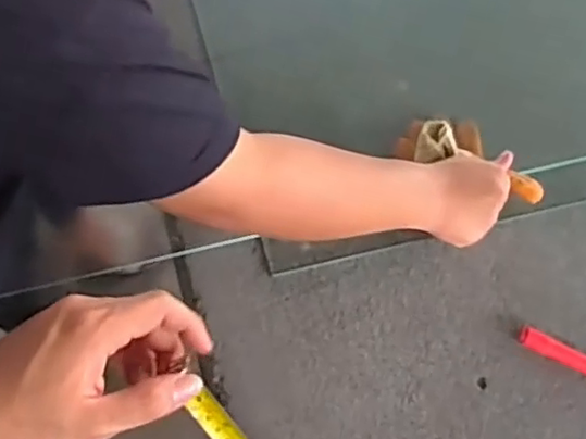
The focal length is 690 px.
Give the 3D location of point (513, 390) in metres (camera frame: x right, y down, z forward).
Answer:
(0.229, 0.178, 0.713)

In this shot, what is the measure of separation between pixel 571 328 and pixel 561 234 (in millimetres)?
110

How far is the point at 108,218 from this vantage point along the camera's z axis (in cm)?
162.9

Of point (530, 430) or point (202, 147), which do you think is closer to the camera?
point (202, 147)

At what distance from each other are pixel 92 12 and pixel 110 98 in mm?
56

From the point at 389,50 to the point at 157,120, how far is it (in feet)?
2.08

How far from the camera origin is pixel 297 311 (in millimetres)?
748

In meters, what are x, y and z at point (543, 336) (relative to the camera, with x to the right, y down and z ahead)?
(0.263, 0.123, 0.721)

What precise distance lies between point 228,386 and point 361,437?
0.471 feet

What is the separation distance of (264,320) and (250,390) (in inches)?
3.02

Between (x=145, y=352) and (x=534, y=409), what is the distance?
1.499ft

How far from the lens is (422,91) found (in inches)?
41.25

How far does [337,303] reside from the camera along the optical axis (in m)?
0.75

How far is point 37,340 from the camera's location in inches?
14.70

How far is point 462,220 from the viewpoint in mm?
729

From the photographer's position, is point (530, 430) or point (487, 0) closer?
point (530, 430)

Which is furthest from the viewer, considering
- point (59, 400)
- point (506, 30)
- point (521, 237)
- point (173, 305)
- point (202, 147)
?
point (506, 30)

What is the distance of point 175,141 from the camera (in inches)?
20.20

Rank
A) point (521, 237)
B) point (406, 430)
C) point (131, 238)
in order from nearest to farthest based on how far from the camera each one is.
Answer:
point (406, 430), point (521, 237), point (131, 238)

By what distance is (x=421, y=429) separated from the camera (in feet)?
2.28

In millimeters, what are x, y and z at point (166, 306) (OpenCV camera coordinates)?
(-71, 50, 394)

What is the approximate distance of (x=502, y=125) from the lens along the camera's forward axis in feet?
3.32

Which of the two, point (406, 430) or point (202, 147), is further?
point (406, 430)
